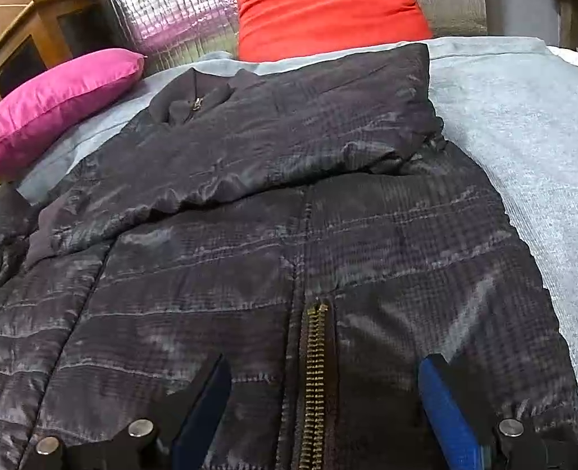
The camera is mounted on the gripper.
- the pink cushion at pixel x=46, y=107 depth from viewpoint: 45.4cm
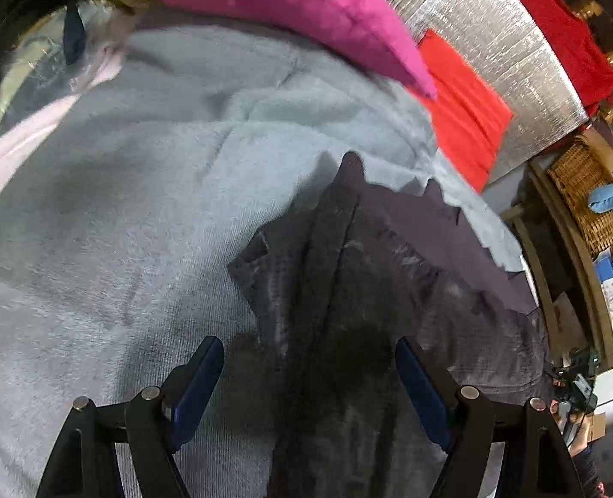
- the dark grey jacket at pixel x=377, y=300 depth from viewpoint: 13.8cm
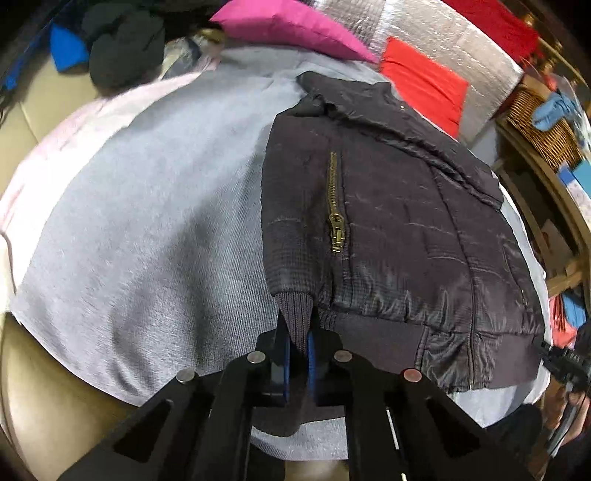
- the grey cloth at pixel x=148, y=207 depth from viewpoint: 15.9cm
